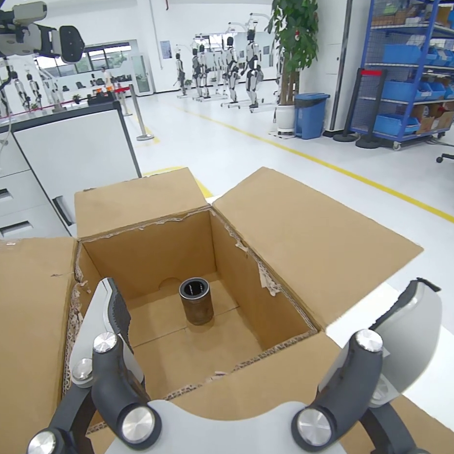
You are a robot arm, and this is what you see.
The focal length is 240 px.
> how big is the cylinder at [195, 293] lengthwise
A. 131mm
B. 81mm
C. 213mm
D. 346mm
B.
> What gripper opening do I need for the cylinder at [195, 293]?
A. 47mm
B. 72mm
A.
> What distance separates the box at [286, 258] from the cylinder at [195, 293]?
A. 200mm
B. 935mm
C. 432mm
A.
